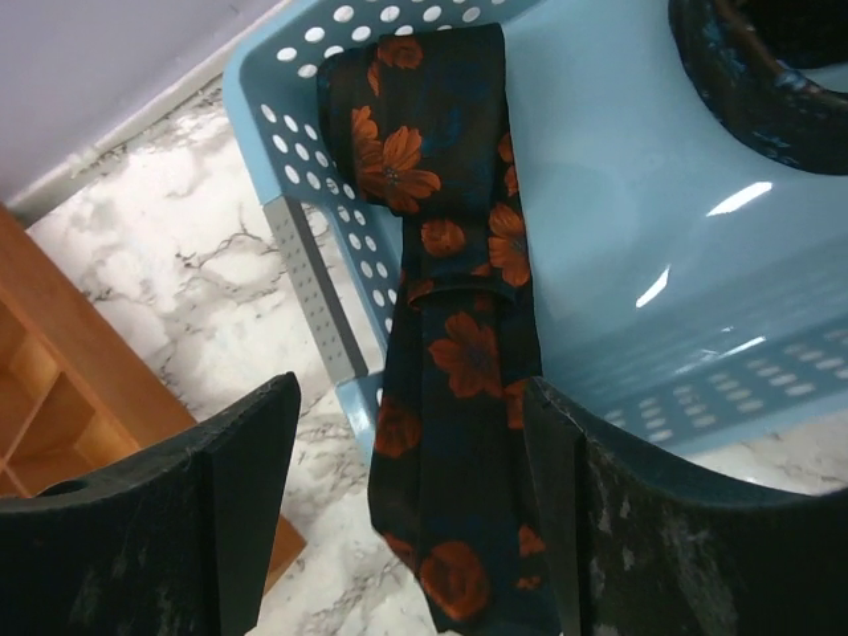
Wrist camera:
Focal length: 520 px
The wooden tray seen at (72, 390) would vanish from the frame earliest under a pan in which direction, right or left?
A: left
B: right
B
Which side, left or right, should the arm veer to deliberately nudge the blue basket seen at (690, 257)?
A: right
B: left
A
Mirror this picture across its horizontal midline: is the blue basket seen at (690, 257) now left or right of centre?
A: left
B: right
B
